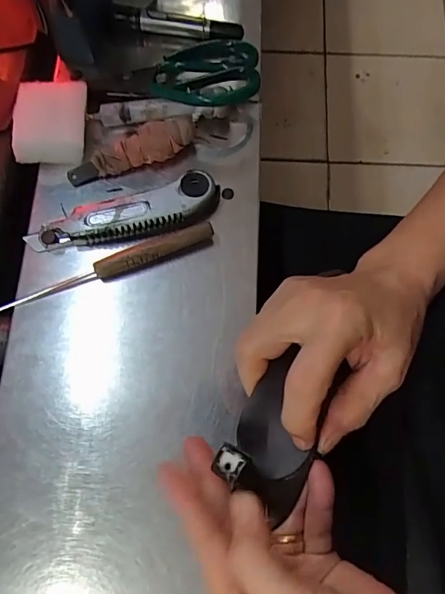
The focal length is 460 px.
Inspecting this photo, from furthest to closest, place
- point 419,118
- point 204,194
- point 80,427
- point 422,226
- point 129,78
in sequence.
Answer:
point 419,118 > point 129,78 > point 204,194 > point 80,427 > point 422,226

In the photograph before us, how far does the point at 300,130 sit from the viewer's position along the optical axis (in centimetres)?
137.6

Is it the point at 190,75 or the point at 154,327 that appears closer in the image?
the point at 154,327

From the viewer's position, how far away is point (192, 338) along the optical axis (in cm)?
36.5

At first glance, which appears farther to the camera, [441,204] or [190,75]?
[190,75]

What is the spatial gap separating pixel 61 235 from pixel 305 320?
232mm

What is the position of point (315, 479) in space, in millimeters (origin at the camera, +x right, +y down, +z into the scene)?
(51, 101, 251)

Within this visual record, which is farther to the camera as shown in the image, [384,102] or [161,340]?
[384,102]

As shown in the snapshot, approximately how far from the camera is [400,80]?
1.398 meters

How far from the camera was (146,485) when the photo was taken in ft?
1.092

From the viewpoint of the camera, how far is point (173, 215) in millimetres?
383

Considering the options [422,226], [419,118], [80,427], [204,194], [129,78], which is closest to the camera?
[422,226]

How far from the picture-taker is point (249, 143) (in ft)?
1.429

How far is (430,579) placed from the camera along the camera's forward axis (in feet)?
1.058

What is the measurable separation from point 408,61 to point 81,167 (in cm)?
139.6

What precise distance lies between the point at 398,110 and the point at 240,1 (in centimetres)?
104.3

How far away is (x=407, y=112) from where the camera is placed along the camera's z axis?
138.6 centimetres

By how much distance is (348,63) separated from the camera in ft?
4.736

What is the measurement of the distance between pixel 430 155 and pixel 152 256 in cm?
123.2

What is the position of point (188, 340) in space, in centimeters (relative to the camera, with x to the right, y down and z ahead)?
(-2.7, 3.5, 36.5)

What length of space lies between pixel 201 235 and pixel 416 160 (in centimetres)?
118.6

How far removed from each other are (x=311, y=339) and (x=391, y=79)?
1.436 m

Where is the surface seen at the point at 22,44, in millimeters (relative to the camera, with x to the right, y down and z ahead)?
(-210, -266, 484)
